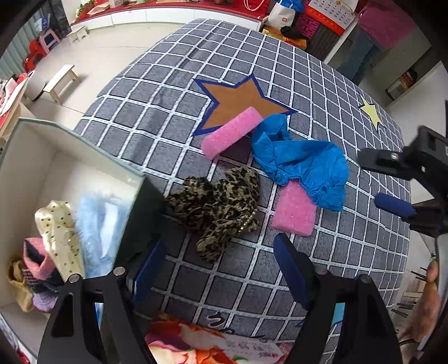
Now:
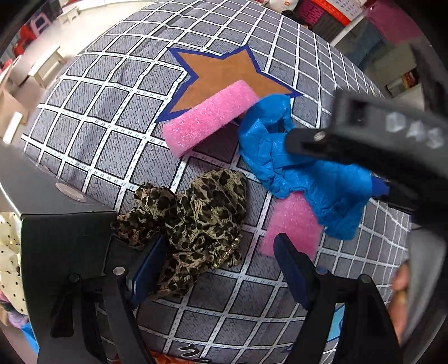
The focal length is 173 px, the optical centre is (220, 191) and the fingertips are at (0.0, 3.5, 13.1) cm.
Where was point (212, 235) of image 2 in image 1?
[238, 208]
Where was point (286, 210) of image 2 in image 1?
[287, 193]
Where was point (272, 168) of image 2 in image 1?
[275, 165]
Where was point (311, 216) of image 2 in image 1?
[306, 197]
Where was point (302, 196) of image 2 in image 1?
[298, 182]
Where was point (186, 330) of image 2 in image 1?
[214, 297]
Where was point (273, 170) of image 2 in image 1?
[276, 166]
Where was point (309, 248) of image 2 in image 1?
[307, 222]
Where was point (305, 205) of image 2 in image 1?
[301, 189]
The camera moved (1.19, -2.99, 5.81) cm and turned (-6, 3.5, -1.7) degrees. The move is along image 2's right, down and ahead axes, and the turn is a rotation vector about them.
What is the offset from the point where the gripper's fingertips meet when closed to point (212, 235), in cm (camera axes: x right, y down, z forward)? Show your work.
Match in image 1: (238, 208)
Lens distortion: small
Without the rotation = (238, 208) rotated by (6, -3.5, 1.7) degrees = (227, 190)
Parallax in y = 190 − 235 = -45 px
Pixels from centre = 190 − 191 = -1 px
Depth = (focal length × move down − pixels from centre × move ahead) / parallax = (173 × (-2.99) − (-1) × 5.81) / (-45) = (-517.27 − (-5.81)) / (-45) = -511.46 / (-45) = 11.4 cm
Right of the camera = (x − centre x) × depth / focal length = (212 − 220) × 11.4 / 173 = -0.5 cm
Down from the camera = (y − centre y) × depth / focal length = (235 − 191) × 11.4 / 173 = 2.9 cm
Offset = (right, down, depth) − fingertips = (-0.5, 2.9, 11.4) − (0.0, 3.5, 13.1) = (-0.5, -0.6, -1.7) cm
Would the fingertips close on that exact spot? yes
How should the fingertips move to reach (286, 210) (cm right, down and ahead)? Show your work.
Match in image 1: (287, 193)
Lens distortion: small
Without the rotation = (287, 193) rotated by (6, -3.5, 1.7) degrees = (276, 177)
Parallax in y = 177 − 210 = -33 px
Pixels from centre = 177 − 191 = -14 px
Depth = (focal length × move down − pixels from centre × move ahead) / parallax = (173 × (-2.99) − (-14) × 5.81) / (-33) = (-517.27 − (-81.34)) / (-33) = -435.93 / (-33) = 13.2 cm
Right of the camera ≈ 5.4 cm
Down from the camera ≈ 1.6 cm
Offset = (right, down, depth) − fingertips = (5.4, 1.6, 13.2) − (0.0, 3.5, 13.1) = (5.4, -1.9, 0.1) cm
Would the fingertips close on that exact spot? no
